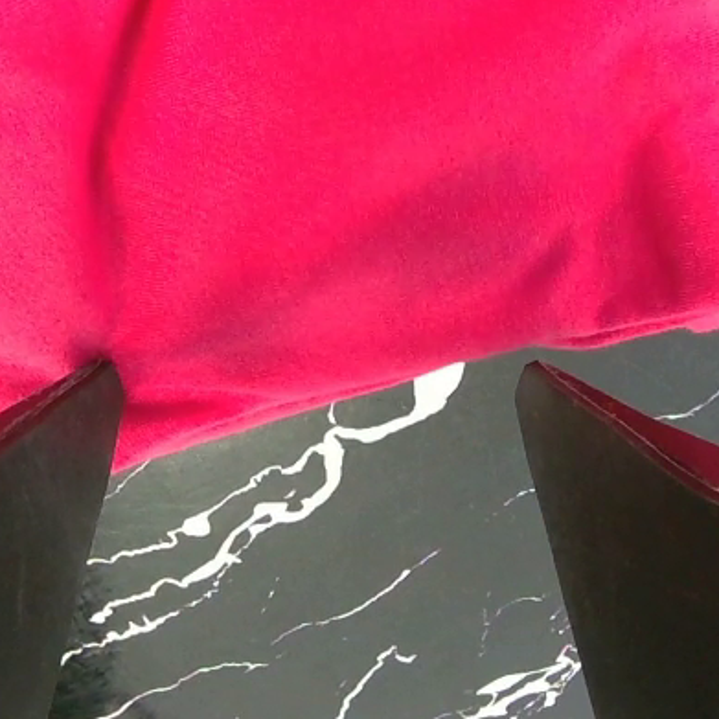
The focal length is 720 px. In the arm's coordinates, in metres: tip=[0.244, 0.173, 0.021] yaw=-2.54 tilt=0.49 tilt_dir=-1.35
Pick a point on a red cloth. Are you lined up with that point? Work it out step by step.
Red cloth: pixel (284, 125)
Going straight down, the gripper lands at: (309, 379)
Gap right in the image ≈ -0.005 m
Gap up in the image ≈ 0.053 m
Image right, in the arm's axes = (cos(yaw), sin(yaw)) = (cos(-2.54), sin(-2.54)) = (-0.824, -0.566)
Image up, in the arm's axes = (-sin(yaw), cos(yaw)) = (0.566, -0.824)
Move = gap right × image right + gap up × image up = -0.005 × (-0.824, -0.566) + 0.053 × (0.566, -0.824) = (0.034, -0.041) m
New position = tip + move = (0.244, 0.173) + (0.034, -0.041) = (0.278, 0.132) m
Length of the move = √(0.034² + (-0.041)²) = 0.053 m
Lined up (within 0.02 m)? 0.053 ≥ 0.02, so no
